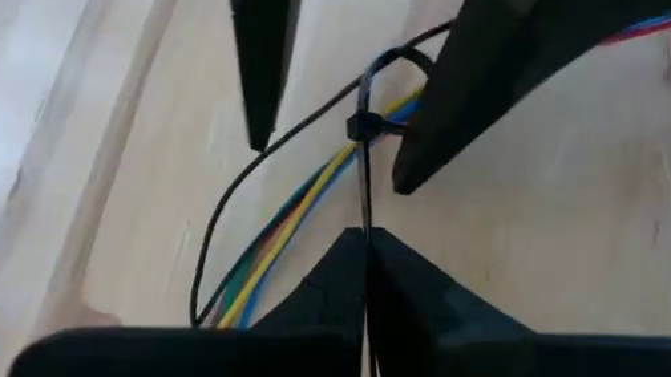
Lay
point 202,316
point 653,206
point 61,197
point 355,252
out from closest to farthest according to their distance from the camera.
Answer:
point 355,252 → point 653,206 → point 202,316 → point 61,197

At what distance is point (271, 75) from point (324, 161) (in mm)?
73

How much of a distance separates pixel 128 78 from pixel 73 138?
38 millimetres

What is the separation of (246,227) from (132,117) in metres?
0.08

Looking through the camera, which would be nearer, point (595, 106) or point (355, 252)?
point (355, 252)

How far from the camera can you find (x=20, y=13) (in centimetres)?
22.9

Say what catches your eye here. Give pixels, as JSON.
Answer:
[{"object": "cables", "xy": [282, 218]}]

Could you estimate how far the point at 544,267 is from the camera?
0.437ft

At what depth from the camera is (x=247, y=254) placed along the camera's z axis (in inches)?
6.22

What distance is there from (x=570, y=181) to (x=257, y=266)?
0.11 m

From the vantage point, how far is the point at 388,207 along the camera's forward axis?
0.15 metres

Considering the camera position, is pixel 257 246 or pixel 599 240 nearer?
pixel 599 240

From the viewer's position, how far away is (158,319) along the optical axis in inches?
6.47

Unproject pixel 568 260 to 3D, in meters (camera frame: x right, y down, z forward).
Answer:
(0.070, 0.022, 0.132)

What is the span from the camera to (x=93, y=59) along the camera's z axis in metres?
0.20

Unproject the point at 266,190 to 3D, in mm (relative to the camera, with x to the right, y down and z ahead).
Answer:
(-26, 1, 164)

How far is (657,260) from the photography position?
126mm

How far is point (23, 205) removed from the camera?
0.644 ft
